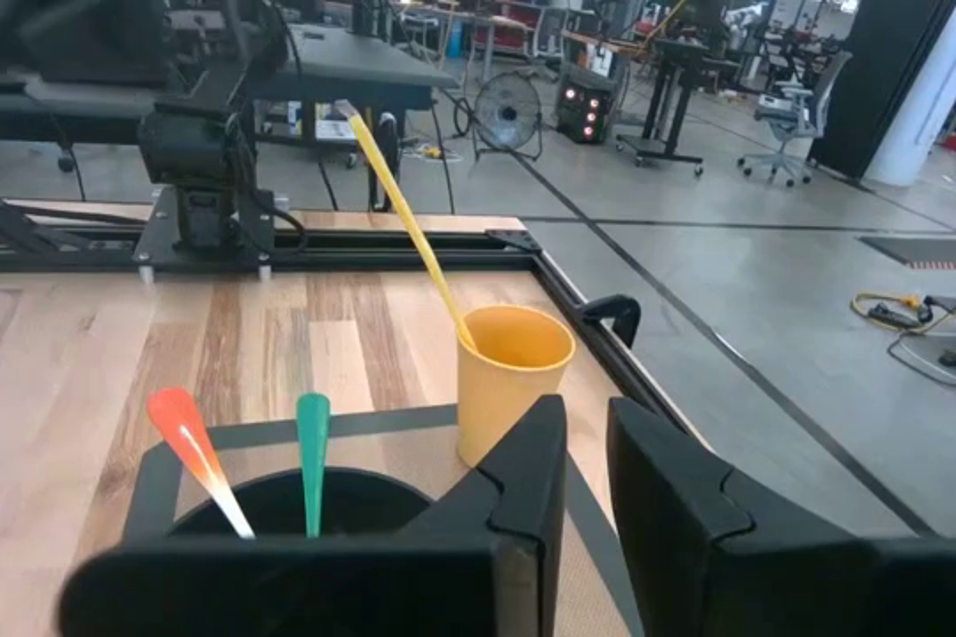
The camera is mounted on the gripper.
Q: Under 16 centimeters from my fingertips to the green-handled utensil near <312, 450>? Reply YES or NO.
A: NO
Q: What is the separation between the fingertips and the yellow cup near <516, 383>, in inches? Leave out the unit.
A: 10
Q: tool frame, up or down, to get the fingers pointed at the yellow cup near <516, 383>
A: down
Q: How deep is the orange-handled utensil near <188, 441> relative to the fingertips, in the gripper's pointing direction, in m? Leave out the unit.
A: 0.14
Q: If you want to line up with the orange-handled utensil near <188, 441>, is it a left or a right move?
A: left
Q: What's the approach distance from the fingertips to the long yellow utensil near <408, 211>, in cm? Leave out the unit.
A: 22
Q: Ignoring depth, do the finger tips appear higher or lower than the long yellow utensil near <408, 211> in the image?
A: lower
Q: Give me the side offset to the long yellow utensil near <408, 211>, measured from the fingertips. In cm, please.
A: left 8
